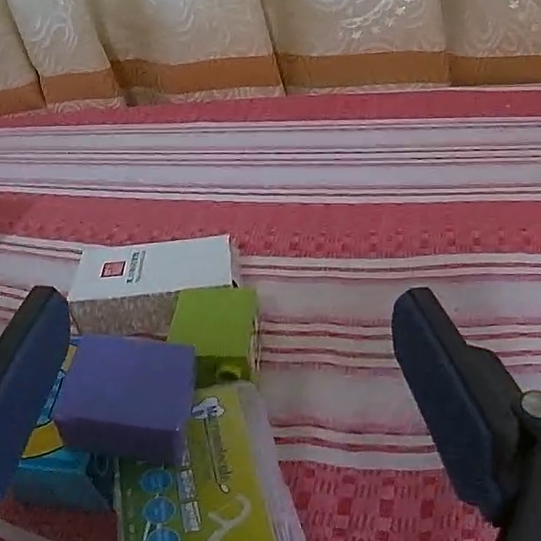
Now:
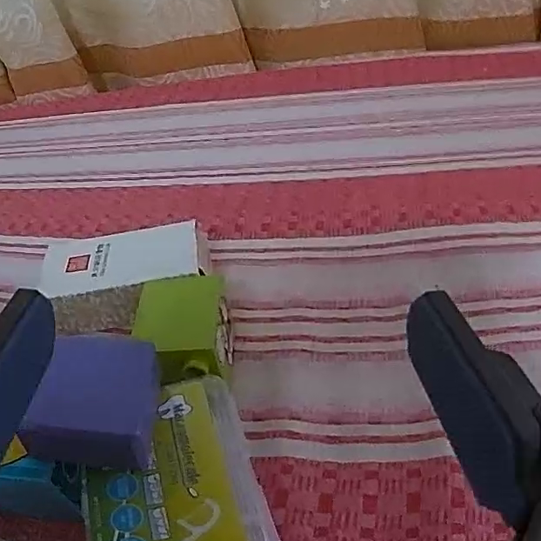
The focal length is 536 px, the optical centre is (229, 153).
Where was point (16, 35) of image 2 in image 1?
[51, 43]
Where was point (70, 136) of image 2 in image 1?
[102, 146]
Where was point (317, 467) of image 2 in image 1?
[338, 472]
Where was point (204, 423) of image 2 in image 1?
[237, 425]
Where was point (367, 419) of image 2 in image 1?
[386, 430]
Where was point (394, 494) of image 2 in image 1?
[409, 499]
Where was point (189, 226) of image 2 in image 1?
[222, 240]
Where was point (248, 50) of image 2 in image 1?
[279, 75]
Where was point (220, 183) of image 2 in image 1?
[250, 202]
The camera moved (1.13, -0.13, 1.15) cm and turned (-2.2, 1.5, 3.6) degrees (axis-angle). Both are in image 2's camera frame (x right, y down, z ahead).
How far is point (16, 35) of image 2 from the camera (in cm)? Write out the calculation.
Same point in image 1: (51, 43)
Lens distortion: too large to triangulate
Estimated depth: about 47.2 cm
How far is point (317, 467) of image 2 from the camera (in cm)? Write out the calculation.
Same point in image 1: (338, 472)
Lens distortion: too large to triangulate
Estimated depth: about 15.1 cm
